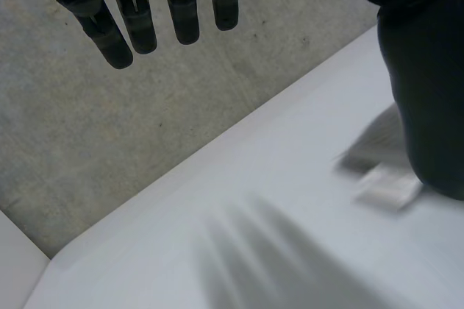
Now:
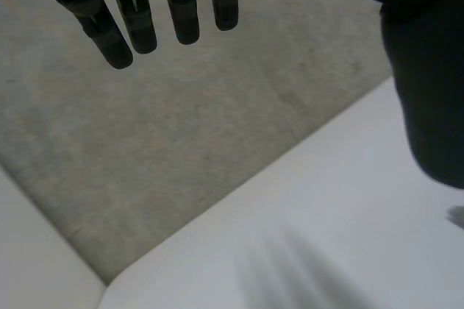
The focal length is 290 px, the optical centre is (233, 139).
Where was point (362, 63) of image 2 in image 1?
[311, 38]
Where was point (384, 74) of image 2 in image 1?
[330, 50]
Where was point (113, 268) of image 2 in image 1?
[58, 240]
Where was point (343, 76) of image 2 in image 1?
[293, 50]
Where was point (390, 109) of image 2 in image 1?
[334, 75]
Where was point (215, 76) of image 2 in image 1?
[169, 42]
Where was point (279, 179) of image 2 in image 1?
[232, 141]
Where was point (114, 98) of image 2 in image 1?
[60, 58]
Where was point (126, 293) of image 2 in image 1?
[72, 259]
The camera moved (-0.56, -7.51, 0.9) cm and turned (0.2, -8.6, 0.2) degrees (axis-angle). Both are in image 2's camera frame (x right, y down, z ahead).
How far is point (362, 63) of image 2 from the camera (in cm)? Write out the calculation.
Same point in image 1: (311, 38)
Lens distortion: small
With the camera's turn undone = (311, 38) rotated by (-0.2, 8.6, -0.2) degrees = (360, 33)
Disparity in y = 33 - 63 = -30 px
Pixels from centre = 33 - 139 = -106 px
Depth = (focal length * move down - pixels from centre * move ahead) / disparity = (290 * (-7.51) - (-106) * 0.9) / (-30) = (-2177.9 - (-95.4)) / (-30) = -2082.5 / (-30) = 69.4 cm
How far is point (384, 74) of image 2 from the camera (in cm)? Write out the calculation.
Same point in image 1: (330, 50)
Lens distortion: small
With the camera's turn undone = (330, 50) rotated by (-0.2, 8.6, -0.2) degrees = (381, 45)
Disparity in y = 45 - 74 = -29 px
Pixels from centre = 45 - 139 = -94 px
Depth = (focal length * move down - pixels from centre * move ahead) / disparity = (290 * (-7.51) - (-94) * 0.9) / (-29) = (-2177.9 - (-84.6)) / (-29) = -2093.3 / (-29) = 72.2 cm
